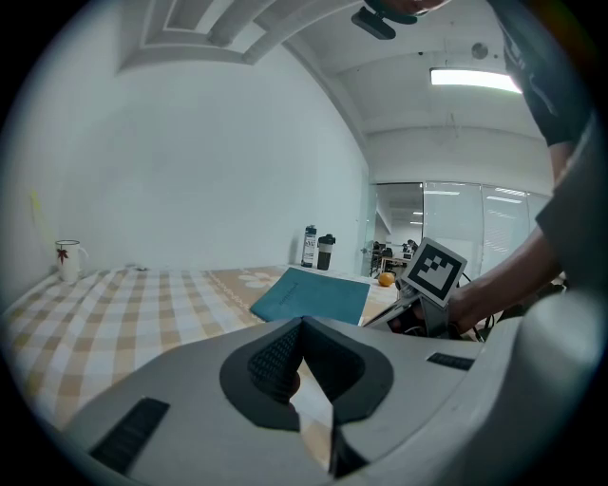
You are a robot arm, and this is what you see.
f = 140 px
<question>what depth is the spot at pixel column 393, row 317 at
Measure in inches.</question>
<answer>6.1</answer>
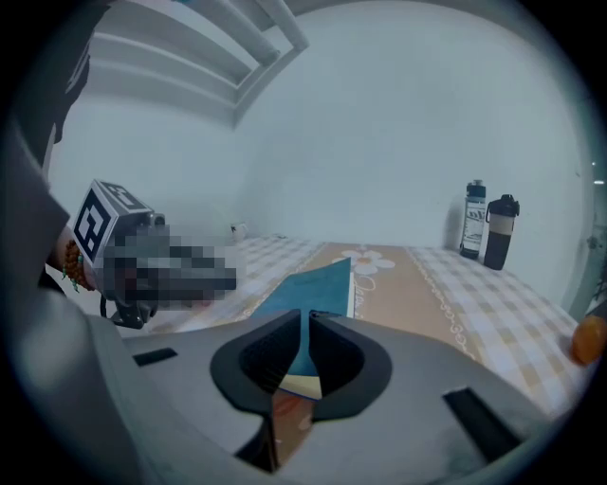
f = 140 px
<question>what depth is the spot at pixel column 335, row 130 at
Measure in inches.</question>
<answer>20.0</answer>
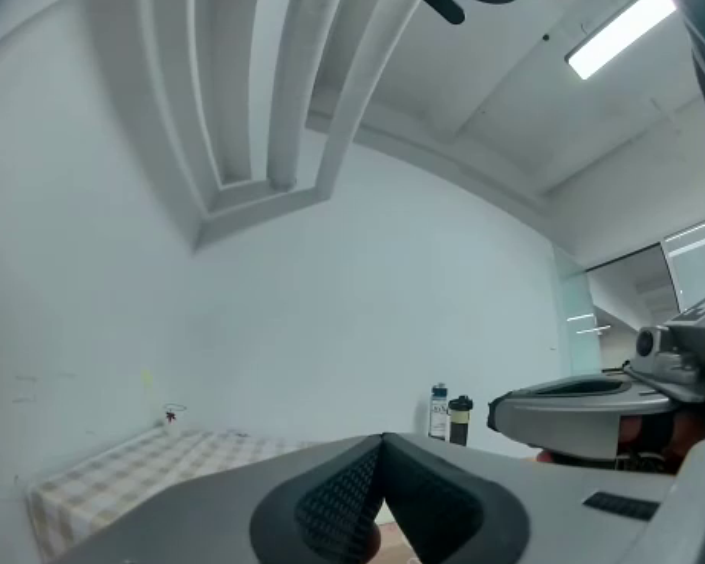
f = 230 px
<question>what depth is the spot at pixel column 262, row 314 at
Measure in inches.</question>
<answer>35.7</answer>
